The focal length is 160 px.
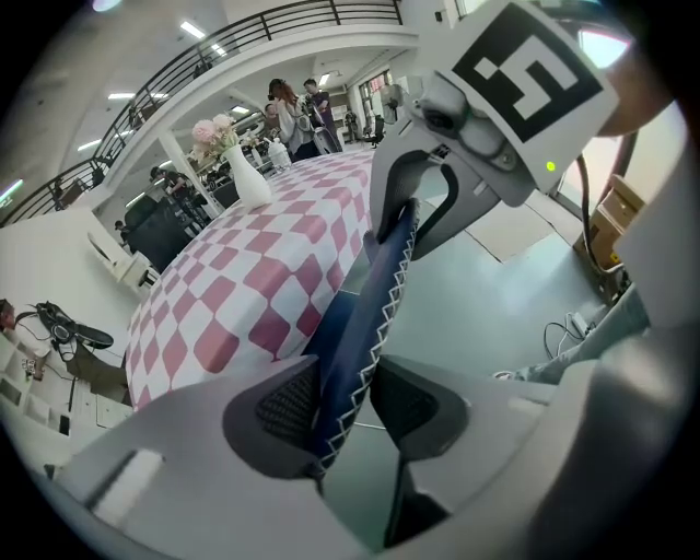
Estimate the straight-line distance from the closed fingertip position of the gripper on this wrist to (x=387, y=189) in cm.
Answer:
13.3

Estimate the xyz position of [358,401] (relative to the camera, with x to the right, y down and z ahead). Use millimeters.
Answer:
(7, 68, 77)

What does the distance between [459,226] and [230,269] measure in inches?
14.43

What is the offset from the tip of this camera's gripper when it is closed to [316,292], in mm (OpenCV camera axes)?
(-75, -17, 265)

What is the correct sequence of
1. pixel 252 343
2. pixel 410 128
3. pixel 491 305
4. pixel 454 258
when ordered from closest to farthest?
pixel 410 128 → pixel 252 343 → pixel 491 305 → pixel 454 258

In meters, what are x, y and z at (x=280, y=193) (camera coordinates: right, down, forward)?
(-0.226, -0.293, 0.517)

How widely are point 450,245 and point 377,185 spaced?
128.6cm

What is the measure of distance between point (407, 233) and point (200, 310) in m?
0.344

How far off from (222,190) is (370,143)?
5538 mm

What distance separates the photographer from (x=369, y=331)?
0.314 ft

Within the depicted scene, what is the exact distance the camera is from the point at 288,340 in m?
0.314

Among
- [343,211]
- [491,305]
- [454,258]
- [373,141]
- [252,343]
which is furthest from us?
[373,141]

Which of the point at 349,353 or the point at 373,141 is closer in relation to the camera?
the point at 349,353

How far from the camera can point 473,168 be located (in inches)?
3.34

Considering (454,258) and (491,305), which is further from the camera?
(454,258)

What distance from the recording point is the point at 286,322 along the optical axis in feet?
0.980

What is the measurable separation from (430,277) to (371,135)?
224.35 inches

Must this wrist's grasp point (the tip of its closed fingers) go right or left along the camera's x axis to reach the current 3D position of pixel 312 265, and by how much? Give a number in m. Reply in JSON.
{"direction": "left", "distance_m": 0.077}

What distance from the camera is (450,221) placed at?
11.2 centimetres

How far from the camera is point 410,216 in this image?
14.7 cm

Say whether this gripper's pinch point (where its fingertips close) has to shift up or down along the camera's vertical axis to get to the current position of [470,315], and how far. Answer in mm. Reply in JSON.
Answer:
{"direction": "down", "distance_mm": 168}

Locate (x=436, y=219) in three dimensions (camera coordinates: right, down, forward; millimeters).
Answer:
(74, -47, 120)

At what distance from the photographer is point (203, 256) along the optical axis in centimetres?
37.3

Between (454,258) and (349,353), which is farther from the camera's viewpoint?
(454,258)

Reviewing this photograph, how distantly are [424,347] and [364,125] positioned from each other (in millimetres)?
6490

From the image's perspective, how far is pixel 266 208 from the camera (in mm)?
453

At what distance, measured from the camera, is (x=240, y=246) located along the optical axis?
0.340 meters
